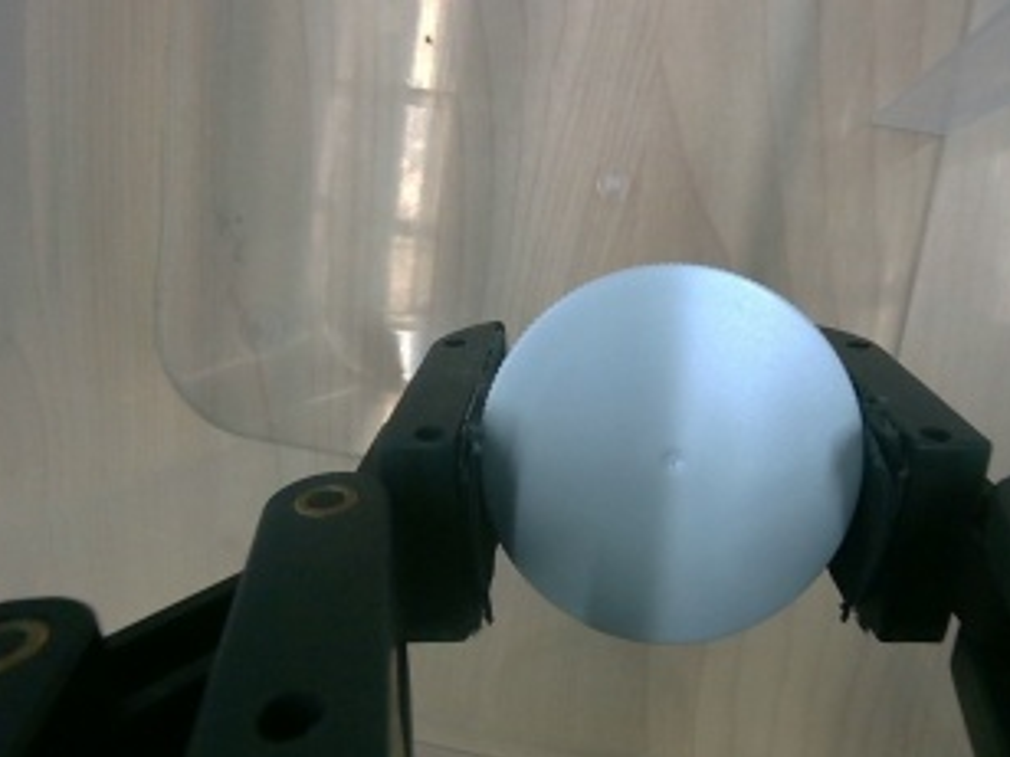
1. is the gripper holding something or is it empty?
holding something
2. In the real world, how wide is the pale round lid at (x=673, y=450), in centimetres? Roughly is fine. Leave out the unit.
5
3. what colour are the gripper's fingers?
the gripper's fingers are black.
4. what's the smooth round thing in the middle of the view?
it looks like a pale blue-grey round lid or the top of a round container.
5. Estimate the distance between the camera and the pale round lid at (x=673, y=450). I need it in centimetres. Roughly is fine. Leave out the unit.
8
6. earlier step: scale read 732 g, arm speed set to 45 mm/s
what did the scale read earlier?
732 g
